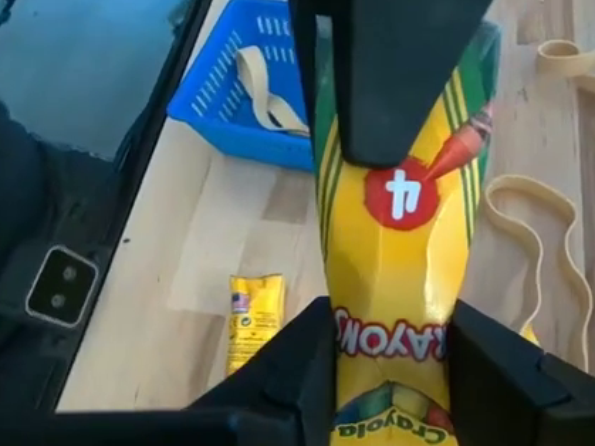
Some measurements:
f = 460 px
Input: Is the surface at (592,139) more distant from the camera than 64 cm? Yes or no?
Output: No.
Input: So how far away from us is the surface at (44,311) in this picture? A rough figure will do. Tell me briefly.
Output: 29 cm or so.
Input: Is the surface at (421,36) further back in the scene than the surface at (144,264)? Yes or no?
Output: No.
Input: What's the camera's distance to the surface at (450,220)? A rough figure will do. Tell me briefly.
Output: About 9 cm from the camera.
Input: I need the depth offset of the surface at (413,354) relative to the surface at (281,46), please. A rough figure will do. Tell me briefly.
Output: Looks like -28 cm.
